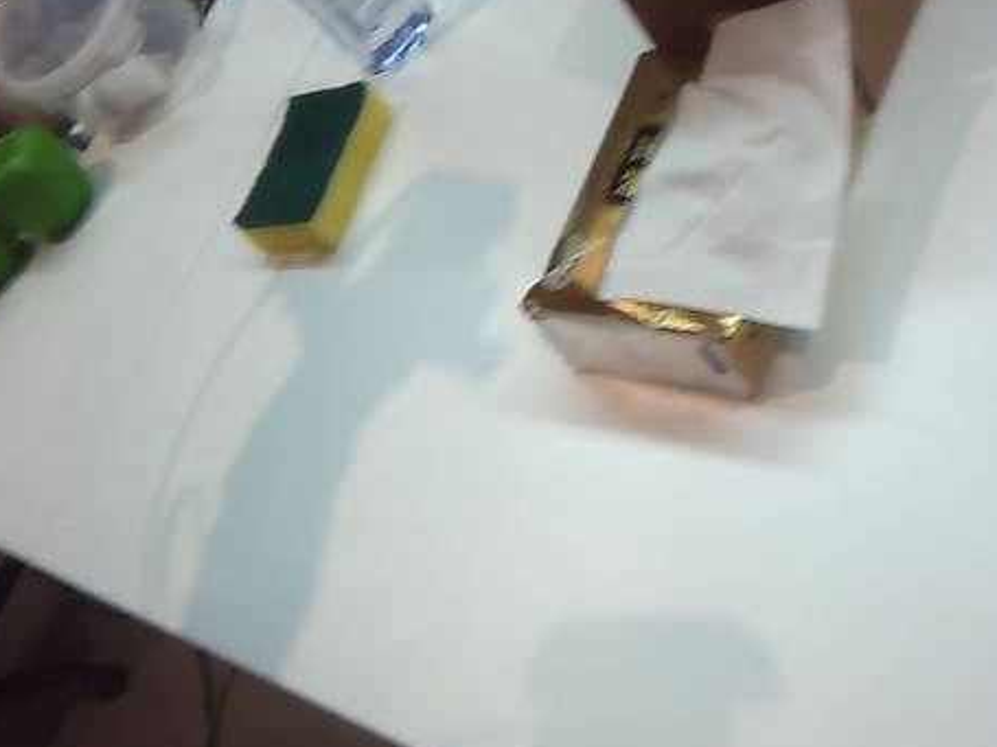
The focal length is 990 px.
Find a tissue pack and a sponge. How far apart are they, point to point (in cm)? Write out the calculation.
Tissue pack: pixel (722, 351), depth: about 37.7 cm
Sponge: pixel (301, 200), depth: about 60.6 cm
Offset in the image plane: about 24.8 cm
Depth offset = 60.6 - 37.7 = 22.9 cm
Straight-line distance = sqrt(offset in the image plane^2 + depth offset^2) = sqrt(24.8^2 + 22.9^2) = 33.8 cm
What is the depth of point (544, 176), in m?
0.542
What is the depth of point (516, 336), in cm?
49.9
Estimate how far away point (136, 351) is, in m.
0.682
